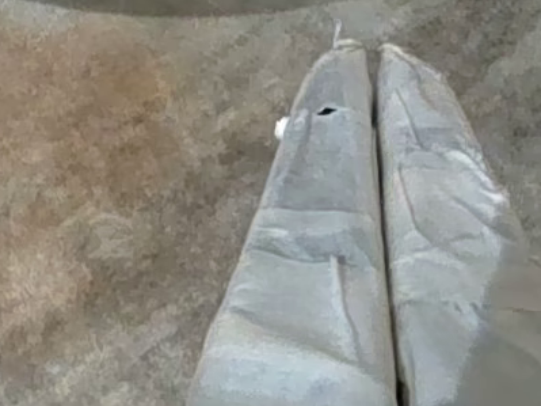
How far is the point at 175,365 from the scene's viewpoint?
656mm

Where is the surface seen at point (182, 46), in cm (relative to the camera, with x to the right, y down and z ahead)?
(-7.3, -12.8, 71.4)

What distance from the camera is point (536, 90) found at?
0.703 meters

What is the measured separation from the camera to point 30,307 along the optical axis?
66.8cm

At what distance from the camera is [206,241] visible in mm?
677

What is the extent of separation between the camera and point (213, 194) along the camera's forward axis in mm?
685

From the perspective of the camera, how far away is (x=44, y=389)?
0.654 metres

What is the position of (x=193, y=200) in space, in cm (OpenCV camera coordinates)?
(-6.0, -0.3, 68.4)

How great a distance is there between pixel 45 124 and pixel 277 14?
208 mm

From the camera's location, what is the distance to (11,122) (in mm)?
701

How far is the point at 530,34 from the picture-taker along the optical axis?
0.714 m

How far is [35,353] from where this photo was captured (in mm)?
660

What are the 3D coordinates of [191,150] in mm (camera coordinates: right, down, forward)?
(-63, -42, 694)
